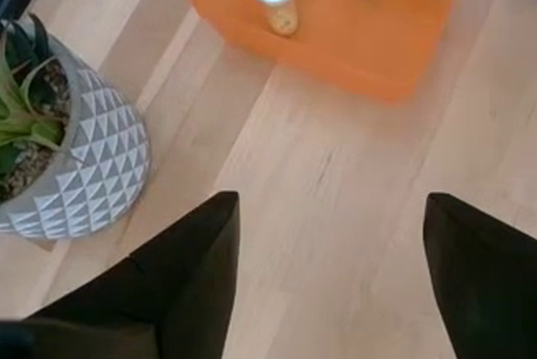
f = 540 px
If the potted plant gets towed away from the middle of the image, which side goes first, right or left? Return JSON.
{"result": "left"}
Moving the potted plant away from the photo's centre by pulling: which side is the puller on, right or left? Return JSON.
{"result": "left"}
